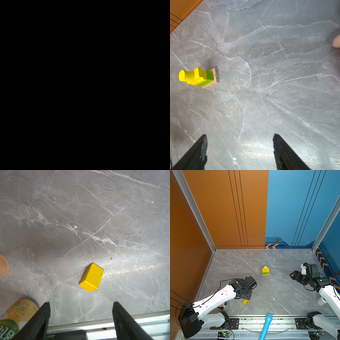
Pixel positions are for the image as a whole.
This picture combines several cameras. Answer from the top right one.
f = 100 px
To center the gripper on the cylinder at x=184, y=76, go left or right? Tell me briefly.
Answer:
Left, judging by the image.
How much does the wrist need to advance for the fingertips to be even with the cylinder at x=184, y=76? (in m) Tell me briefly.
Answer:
0.19 meters.
